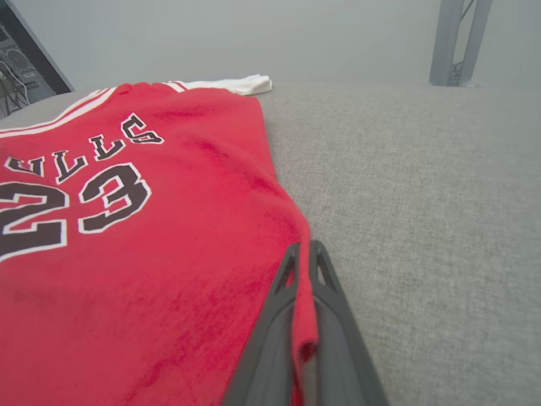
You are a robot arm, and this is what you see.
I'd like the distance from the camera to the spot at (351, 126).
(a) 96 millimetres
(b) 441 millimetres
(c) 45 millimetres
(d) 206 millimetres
d
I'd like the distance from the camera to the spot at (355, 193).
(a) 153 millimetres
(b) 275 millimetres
a
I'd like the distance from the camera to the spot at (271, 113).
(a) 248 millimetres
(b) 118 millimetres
a
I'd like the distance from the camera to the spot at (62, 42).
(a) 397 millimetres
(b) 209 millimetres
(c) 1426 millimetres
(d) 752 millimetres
d
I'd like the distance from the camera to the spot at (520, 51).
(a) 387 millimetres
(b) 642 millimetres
a
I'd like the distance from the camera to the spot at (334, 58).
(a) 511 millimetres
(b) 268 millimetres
a
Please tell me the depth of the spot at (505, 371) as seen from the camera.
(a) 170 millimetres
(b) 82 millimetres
b
